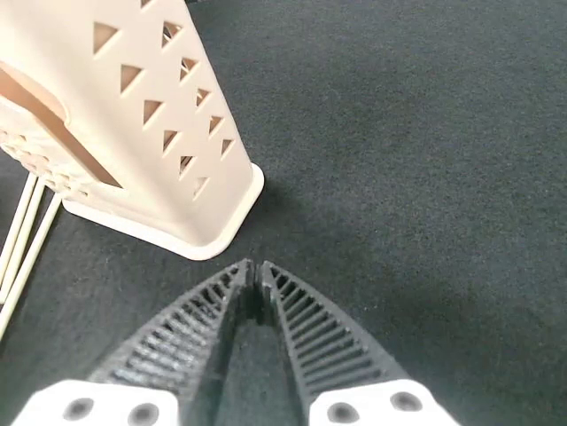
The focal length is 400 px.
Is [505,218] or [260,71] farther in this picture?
[260,71]

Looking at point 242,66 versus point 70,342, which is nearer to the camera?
point 70,342

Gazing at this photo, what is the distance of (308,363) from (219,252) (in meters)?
0.122

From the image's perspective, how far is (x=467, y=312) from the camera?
163mm

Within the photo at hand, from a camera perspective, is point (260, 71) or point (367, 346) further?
point (260, 71)

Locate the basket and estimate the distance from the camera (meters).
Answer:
(133, 133), 0.156 meters

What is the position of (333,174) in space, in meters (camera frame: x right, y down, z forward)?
(0.029, -0.016, 0.217)

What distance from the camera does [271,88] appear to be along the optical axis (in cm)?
26.8

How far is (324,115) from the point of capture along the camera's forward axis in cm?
24.1

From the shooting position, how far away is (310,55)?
273 millimetres

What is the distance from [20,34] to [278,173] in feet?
0.447

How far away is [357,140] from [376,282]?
83 millimetres

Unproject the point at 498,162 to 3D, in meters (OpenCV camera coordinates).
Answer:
(0.105, -0.020, 0.193)

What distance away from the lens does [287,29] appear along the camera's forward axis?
296mm

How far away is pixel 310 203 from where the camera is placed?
8.31 inches

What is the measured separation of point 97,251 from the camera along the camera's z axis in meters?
0.236

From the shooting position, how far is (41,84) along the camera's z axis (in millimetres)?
138

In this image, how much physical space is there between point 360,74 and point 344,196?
89 mm
